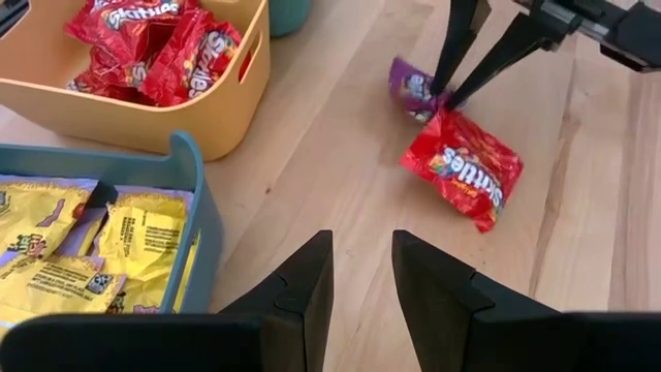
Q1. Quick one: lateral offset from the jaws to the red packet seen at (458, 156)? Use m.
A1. The side offset from the fingertips to the red packet seen at (458, 156) works out to 0.075 metres to the right.

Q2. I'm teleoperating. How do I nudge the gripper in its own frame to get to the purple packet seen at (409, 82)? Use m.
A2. The TCP reaches the purple packet seen at (409, 82) after a tool-frame translation of 0.047 metres to the right, 0.046 metres up and 0.170 metres forward.

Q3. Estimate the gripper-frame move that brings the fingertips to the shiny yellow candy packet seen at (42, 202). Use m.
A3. Using the gripper's own axes, the move from the fingertips to the shiny yellow candy packet seen at (42, 202) is 0.202 metres to the left, 0.027 metres down and 0.105 metres forward.

